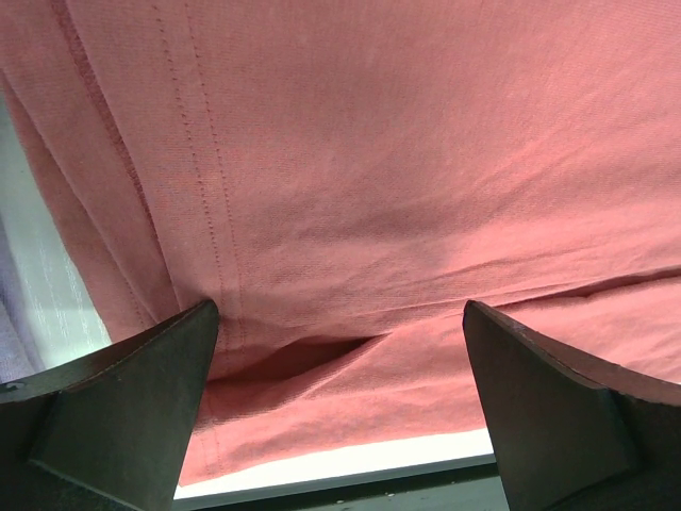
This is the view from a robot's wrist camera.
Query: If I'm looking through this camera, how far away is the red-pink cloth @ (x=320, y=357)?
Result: About 16.0 centimeters from the camera.
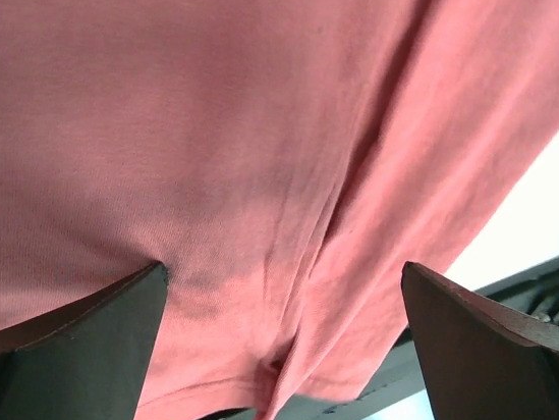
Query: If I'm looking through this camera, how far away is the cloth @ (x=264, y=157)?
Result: About 11.5 centimeters from the camera.
